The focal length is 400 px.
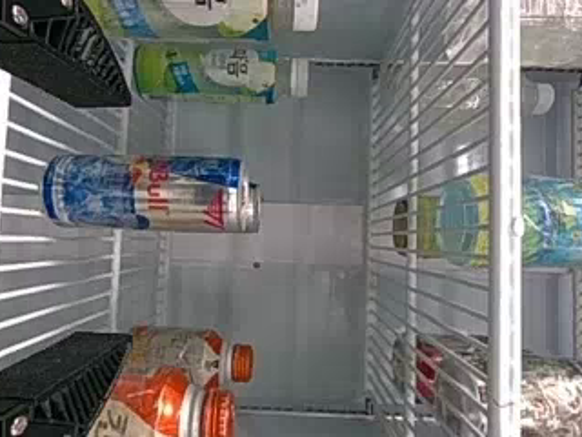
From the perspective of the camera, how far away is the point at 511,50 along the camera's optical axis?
0.690ft

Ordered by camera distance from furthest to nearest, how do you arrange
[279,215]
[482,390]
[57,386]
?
[279,215], [482,390], [57,386]

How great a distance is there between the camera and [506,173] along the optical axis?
0.678 ft

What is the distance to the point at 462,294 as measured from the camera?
55.7 cm

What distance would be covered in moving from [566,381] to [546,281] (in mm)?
355

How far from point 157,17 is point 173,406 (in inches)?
9.92

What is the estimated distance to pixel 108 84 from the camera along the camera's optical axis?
0.523 feet

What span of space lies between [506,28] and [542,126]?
430mm

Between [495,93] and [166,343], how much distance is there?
13.44 inches

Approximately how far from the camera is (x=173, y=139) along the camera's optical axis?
1.786ft

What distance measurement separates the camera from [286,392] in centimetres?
54.3

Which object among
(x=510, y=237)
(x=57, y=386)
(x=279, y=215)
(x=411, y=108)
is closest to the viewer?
(x=57, y=386)

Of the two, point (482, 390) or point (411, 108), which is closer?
point (482, 390)

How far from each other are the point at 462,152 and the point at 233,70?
9.25 inches

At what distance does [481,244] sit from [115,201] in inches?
9.34

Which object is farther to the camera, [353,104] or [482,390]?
[353,104]

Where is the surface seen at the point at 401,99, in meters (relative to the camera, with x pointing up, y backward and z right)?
(0.120, -0.399, 0.110)

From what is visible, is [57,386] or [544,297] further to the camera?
[544,297]

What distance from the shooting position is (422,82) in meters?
0.376

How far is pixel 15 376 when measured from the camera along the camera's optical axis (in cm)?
12.1

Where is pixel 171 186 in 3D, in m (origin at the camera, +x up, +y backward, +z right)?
(0.020, -0.252, -0.077)

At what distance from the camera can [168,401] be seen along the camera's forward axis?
245 millimetres

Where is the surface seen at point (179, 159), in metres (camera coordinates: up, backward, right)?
(0.040, -0.262, -0.075)
